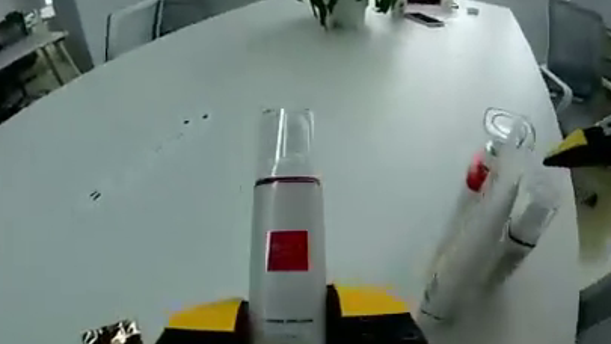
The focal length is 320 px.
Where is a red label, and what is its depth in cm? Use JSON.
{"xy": [288, 251], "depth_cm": 10.4}
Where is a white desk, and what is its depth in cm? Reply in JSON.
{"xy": [85, 205], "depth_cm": 38.5}
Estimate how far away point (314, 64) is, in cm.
69.8
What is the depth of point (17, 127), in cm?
63.0
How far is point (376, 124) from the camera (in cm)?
47.9
